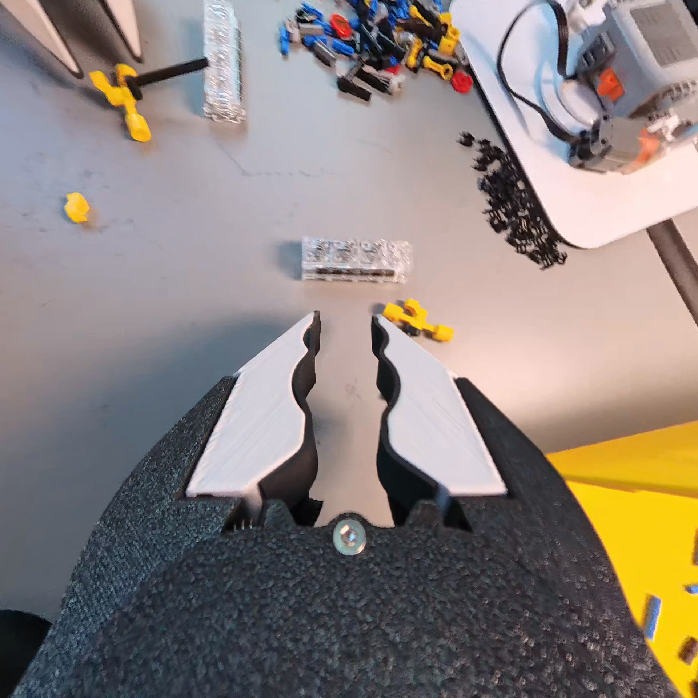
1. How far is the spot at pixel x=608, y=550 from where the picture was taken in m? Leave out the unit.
0.178
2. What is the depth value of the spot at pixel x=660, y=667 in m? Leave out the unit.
0.042
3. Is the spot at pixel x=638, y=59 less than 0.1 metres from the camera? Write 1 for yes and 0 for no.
0
